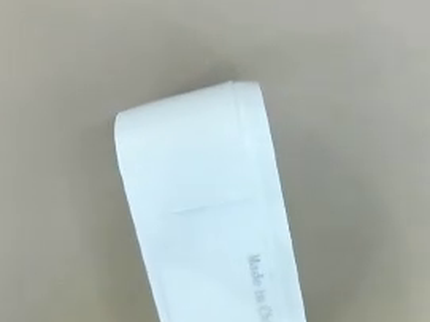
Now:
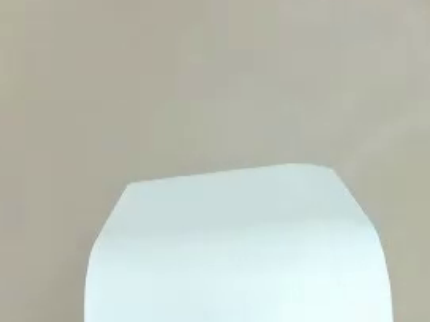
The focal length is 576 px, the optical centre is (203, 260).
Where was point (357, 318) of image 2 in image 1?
moved
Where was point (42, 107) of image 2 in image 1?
[4, 30]
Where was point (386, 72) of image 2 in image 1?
out of view
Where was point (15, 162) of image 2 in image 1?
out of view
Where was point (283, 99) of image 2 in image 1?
[396, 58]
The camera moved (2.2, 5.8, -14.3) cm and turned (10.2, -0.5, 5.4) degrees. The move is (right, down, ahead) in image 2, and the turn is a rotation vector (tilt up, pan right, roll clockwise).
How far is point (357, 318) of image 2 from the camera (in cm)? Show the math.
In image 1: it moved, so can't triangulate
Depth by eye ≈ 8.0 cm
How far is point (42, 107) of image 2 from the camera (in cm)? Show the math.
In image 1: (4, 30)
Lens distortion: too large to triangulate
Depth by eye ≈ 38.1 cm
